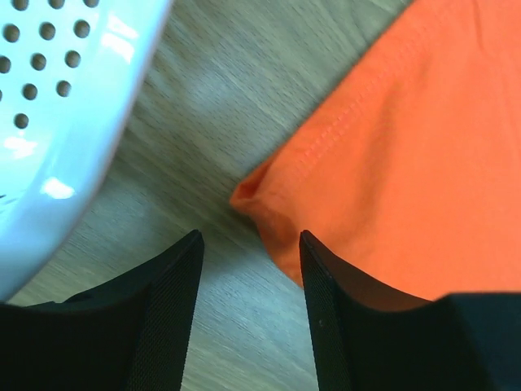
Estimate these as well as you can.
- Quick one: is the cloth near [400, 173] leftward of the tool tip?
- no
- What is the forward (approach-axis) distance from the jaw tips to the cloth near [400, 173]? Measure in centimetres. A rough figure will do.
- About 4cm along the axis.
